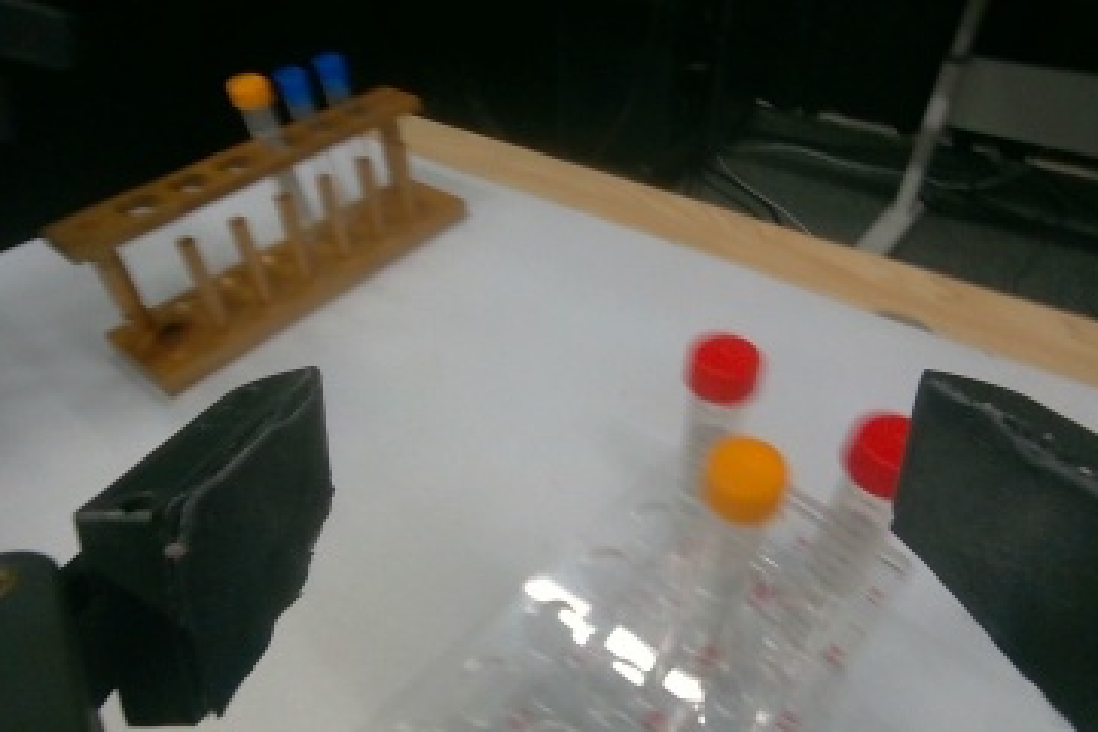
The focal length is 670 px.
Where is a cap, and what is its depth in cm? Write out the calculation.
Position in the image: (745, 471)
Edge pixels: (744, 437), (744, 523)
Span in the image = 523 - 437 = 86 px
Actual span ≈ 2.2 cm
Depth = focal length × actual span / span in the image = 670 × 2.2 / 86 = 17.1 cm
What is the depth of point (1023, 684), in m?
0.240
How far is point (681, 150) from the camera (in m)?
1.738
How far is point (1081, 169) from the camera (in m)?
1.722
